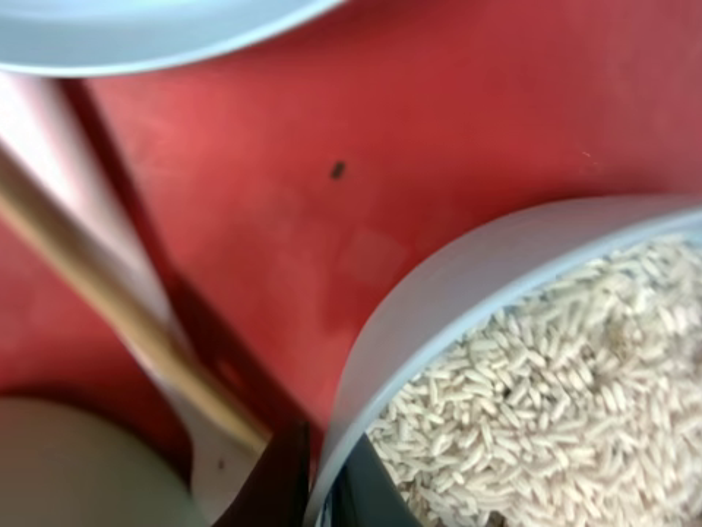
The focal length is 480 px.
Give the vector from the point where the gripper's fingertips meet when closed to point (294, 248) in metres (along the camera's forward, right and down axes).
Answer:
(0.011, -0.006, -0.038)

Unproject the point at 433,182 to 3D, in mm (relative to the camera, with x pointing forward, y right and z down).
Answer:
(99, 17, -17)

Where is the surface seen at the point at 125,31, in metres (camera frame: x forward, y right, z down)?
(0.084, -0.042, -0.043)

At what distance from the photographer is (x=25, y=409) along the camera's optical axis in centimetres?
11.4

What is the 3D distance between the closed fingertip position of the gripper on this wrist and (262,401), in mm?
33

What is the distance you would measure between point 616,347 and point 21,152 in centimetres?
13.6

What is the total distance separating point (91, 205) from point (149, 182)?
1.3 cm

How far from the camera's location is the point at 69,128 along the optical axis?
0.10 m

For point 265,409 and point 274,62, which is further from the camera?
point 265,409

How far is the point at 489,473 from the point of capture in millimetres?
112

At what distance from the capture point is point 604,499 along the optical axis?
4.63 inches

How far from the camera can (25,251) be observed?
10.9cm

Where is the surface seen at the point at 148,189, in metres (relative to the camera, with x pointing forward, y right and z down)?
(0.102, -0.045, -0.016)

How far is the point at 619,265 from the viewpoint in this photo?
0.337 feet

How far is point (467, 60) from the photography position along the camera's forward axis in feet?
0.29

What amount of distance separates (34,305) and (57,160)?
4.3 cm

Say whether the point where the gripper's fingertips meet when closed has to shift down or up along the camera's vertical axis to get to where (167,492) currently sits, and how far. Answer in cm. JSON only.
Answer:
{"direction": "down", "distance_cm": 2.3}

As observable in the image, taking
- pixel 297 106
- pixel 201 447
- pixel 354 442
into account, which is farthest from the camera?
pixel 201 447

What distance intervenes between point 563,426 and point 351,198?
72mm

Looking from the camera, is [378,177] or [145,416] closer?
[378,177]

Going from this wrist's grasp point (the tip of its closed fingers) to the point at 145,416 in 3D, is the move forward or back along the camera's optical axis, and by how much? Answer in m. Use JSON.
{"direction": "forward", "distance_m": 0.032}

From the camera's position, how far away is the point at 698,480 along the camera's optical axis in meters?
0.12

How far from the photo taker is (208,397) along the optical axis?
0.11 metres

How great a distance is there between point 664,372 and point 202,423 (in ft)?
0.36

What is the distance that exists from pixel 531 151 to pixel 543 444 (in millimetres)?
67

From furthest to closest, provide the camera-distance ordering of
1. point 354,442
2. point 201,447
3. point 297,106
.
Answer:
1. point 201,447
2. point 297,106
3. point 354,442
